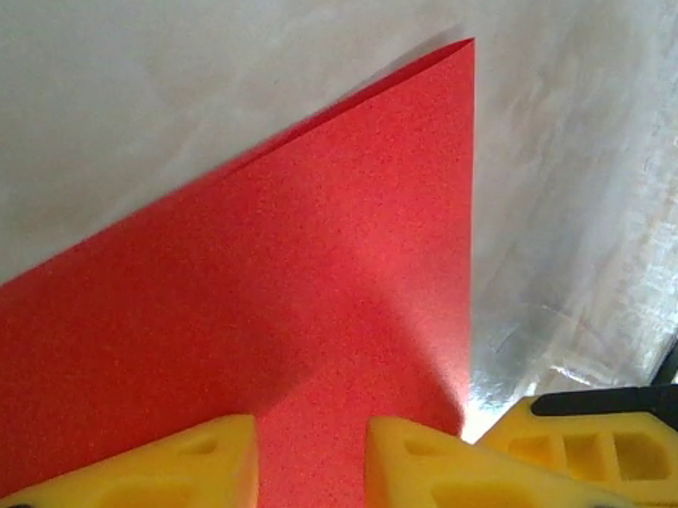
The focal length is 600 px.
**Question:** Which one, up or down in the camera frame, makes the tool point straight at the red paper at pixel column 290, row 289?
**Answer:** up

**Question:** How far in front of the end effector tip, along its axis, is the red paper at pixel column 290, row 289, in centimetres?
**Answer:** 1

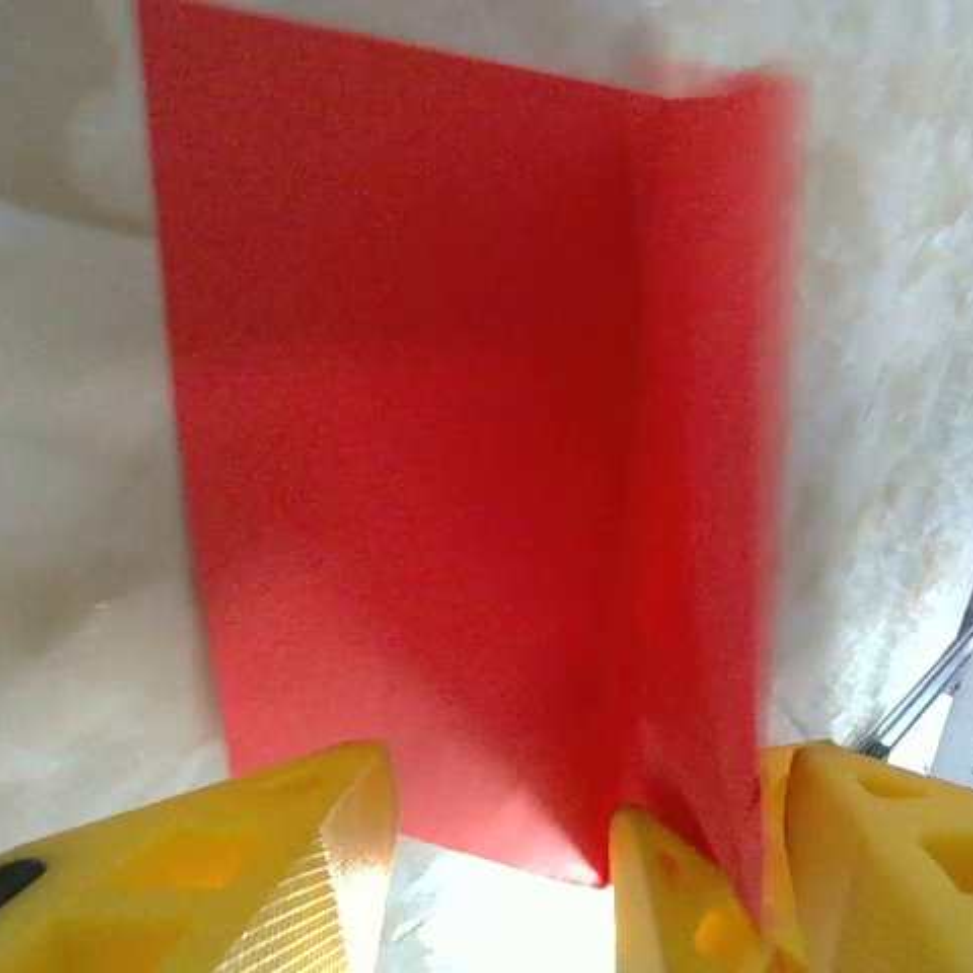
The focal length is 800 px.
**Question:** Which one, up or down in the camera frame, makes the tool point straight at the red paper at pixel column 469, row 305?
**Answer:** up

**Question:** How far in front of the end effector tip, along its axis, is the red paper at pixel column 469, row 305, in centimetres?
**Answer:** 6

